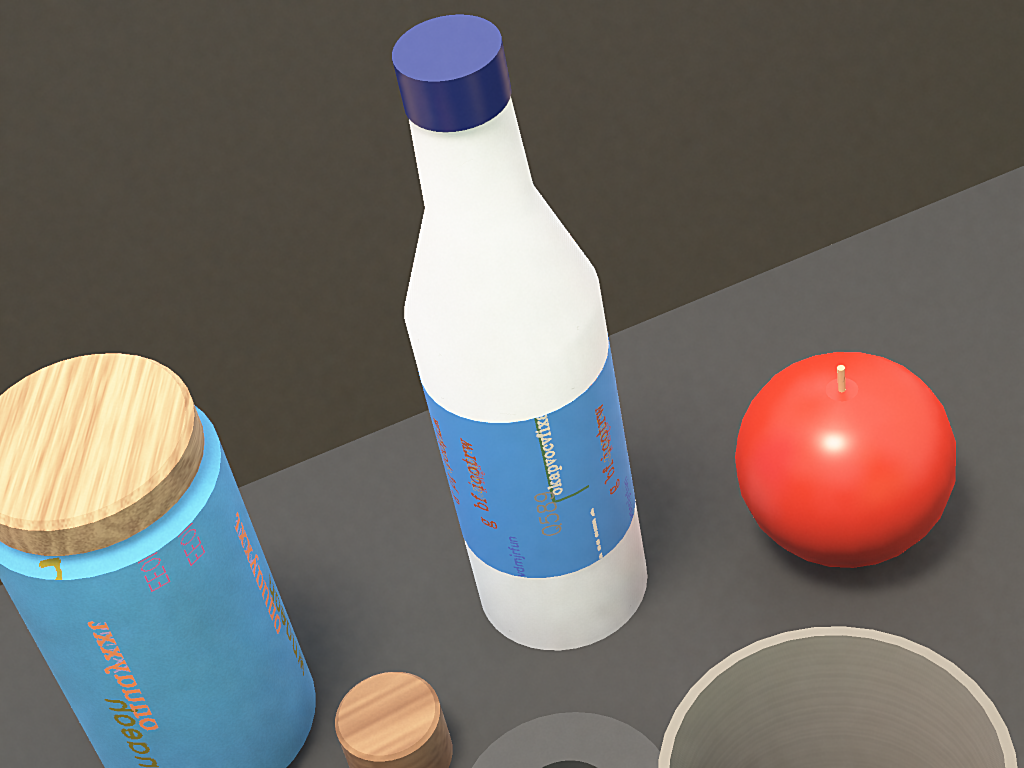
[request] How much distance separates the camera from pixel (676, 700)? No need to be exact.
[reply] Estimated at 63 cm.
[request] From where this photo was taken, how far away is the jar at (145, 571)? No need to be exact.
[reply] The depth is 54 cm.
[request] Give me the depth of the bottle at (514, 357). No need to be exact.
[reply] About 55 cm from the camera.
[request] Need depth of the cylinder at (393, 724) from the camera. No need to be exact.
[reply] It's roughly 61 cm from the lens.
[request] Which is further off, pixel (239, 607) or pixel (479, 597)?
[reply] I'd go with pixel (479, 597).
